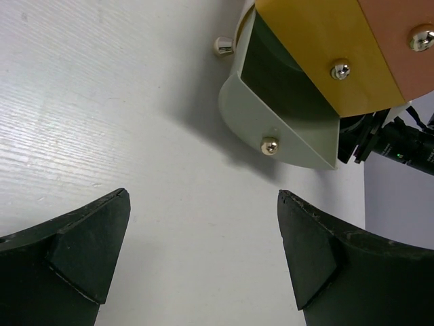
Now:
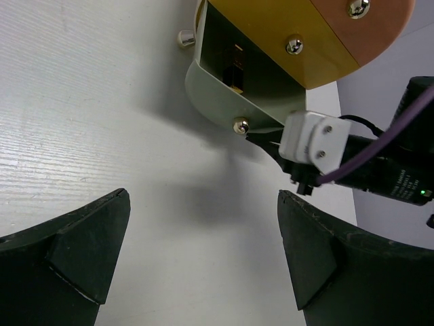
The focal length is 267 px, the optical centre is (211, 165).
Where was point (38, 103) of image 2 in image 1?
[60, 96]
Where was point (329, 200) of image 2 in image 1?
hidden
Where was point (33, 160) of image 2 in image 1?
[45, 158]
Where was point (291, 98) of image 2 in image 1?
[323, 123]
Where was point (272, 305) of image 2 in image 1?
out of view
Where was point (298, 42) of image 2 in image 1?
[345, 67]
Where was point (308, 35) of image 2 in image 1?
[357, 62]
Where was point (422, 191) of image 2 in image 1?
out of view
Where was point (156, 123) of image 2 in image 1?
[180, 132]
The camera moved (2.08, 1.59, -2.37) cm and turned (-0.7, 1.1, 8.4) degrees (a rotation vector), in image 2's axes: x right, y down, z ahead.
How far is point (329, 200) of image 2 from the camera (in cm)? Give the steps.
Same point in image 1: hidden, so can't triangulate
Depth ≈ 61.4 cm
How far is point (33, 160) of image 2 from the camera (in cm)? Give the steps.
Same point in image 1: (45, 158)
Lens distortion: small
Without the rotation = (45, 158) rotated by (0.7, -1.1, -8.4) degrees = (38, 180)
Disparity in y = 180 - 160 = 20 px
Pixels from centre = 180 - 165 = 15 px
Depth = (focal length · move down - pixels from centre · move ahead) / disparity = (267 · 1.59 - 15 · (-2.37)) / 20 = (424.53 - (-35.55)) / 20 = 460.08 / 20 = 23.0 cm
